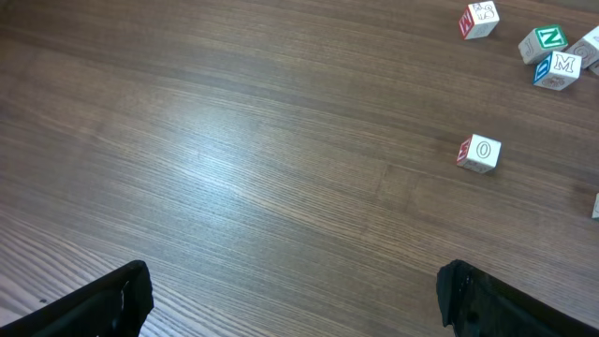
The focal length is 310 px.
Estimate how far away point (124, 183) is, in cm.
37.7
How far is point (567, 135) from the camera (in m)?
0.362
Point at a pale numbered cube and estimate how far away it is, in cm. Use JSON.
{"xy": [546, 40], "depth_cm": 36.4}
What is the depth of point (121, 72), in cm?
42.4
